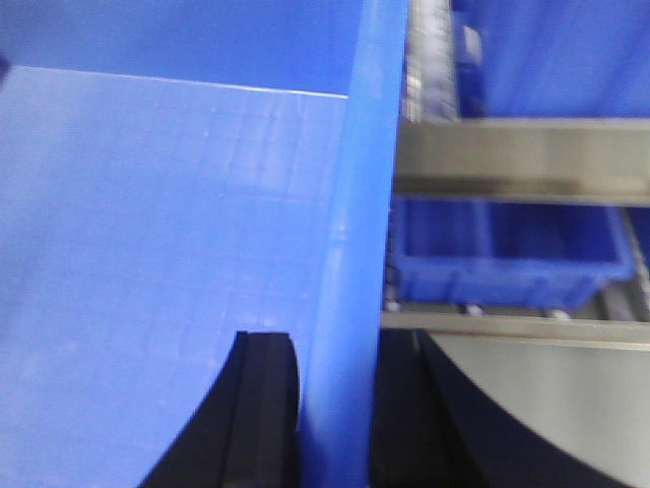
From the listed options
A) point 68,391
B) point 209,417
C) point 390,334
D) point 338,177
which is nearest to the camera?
point 209,417

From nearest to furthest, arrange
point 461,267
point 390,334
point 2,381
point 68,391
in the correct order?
point 390,334 < point 2,381 < point 68,391 < point 461,267

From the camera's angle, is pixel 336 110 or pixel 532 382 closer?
pixel 336 110

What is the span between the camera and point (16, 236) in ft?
1.020

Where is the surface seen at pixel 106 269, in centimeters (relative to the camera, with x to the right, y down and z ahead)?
(-12.9, 2.5, 29.7)

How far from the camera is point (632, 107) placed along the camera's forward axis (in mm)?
412

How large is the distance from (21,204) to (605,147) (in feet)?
1.475

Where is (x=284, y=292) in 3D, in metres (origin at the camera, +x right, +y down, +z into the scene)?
(-0.022, 0.037, 0.282)

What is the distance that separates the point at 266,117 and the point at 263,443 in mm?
276

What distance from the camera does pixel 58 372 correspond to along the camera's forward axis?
27.3 cm

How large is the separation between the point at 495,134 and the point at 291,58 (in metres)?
0.216

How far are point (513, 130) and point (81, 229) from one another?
1.145 ft

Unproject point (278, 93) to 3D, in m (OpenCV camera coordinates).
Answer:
(-0.031, -0.090, 0.338)

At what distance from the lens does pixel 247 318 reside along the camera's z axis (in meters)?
0.278

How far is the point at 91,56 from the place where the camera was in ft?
1.121

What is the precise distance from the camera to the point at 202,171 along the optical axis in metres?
0.320

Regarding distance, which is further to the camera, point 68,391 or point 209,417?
point 68,391

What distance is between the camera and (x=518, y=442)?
0.234 ft

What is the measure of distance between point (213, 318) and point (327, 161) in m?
0.119

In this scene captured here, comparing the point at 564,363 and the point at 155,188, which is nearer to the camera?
the point at 155,188

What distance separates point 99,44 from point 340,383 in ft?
1.026

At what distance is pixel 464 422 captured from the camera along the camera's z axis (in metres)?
0.077

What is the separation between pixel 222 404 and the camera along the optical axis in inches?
3.40
